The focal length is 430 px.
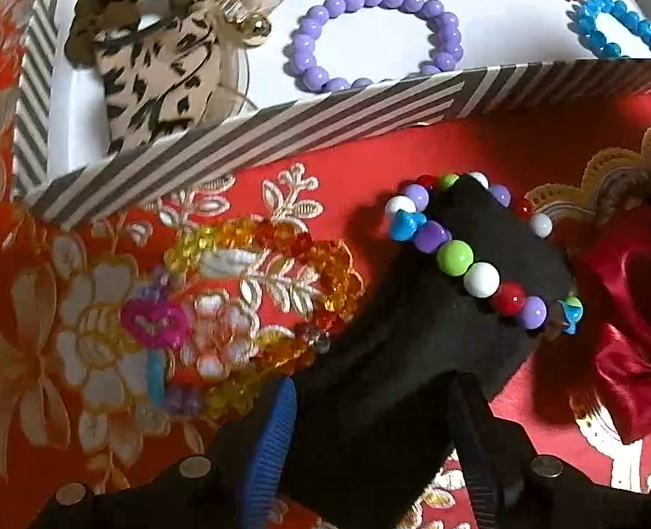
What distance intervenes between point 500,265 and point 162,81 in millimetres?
112

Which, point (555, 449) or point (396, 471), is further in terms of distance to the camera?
point (555, 449)

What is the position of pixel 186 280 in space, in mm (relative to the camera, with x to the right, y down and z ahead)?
(-47, 5, 141)

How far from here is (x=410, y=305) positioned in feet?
0.381

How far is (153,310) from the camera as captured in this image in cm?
13.8

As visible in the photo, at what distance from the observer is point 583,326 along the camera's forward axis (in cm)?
12.7

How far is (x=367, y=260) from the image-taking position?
5.62 inches

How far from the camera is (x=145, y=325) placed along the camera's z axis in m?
0.137

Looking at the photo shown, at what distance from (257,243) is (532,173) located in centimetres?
10.7

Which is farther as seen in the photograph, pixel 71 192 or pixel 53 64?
pixel 53 64

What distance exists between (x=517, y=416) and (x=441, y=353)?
4.9cm

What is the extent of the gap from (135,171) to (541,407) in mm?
155

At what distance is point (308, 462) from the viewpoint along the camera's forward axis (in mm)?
108

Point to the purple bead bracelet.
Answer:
(373, 36)

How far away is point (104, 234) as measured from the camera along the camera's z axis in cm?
14.4

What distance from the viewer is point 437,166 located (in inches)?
5.92

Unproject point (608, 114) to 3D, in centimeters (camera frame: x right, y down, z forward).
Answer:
(12.8, -7.1, 15.9)
